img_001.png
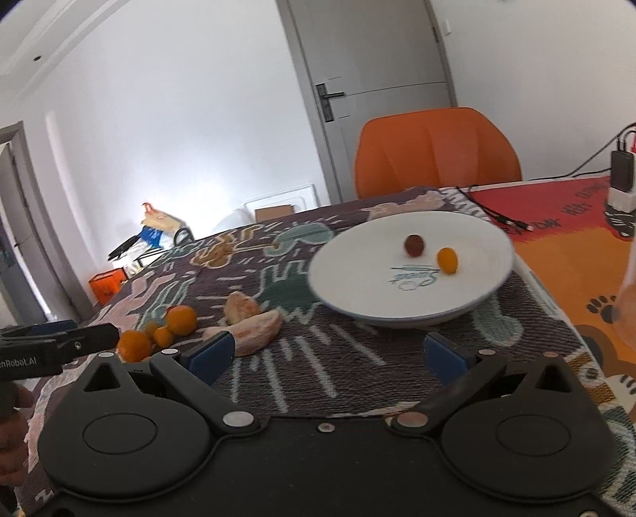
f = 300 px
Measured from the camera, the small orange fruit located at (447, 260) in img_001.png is 28.0 cm away.
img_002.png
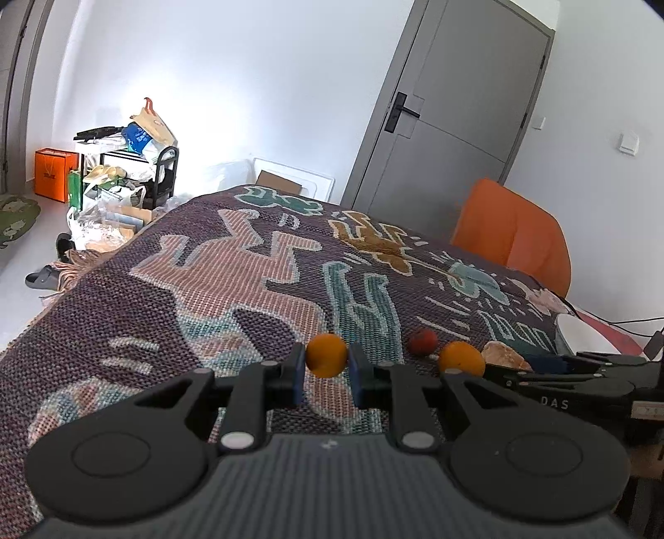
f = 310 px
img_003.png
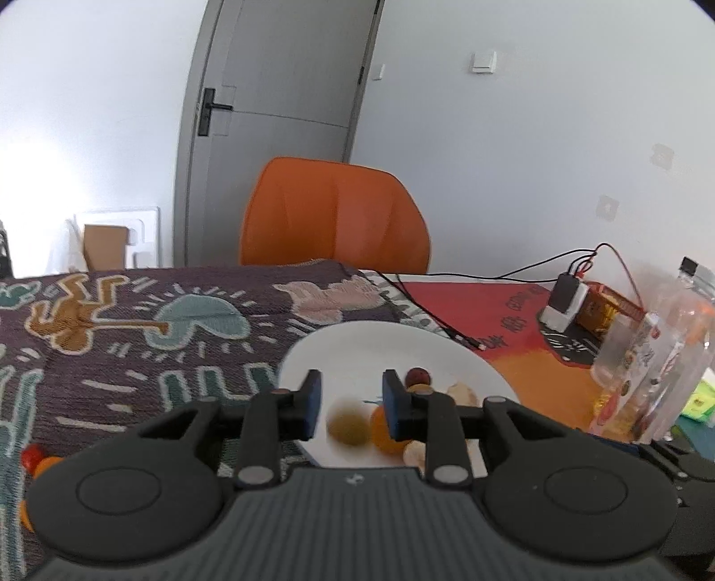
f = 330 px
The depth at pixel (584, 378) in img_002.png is 14.5 cm.
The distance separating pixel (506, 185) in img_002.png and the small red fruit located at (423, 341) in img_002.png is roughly 174.6 cm.
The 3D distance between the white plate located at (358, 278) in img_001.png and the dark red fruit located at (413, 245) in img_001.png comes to 7.6 cm.
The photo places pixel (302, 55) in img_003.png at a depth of 127.6 cm.
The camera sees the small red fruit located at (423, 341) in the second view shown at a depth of 22.7 cm.
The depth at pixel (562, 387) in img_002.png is 14.7 cm.
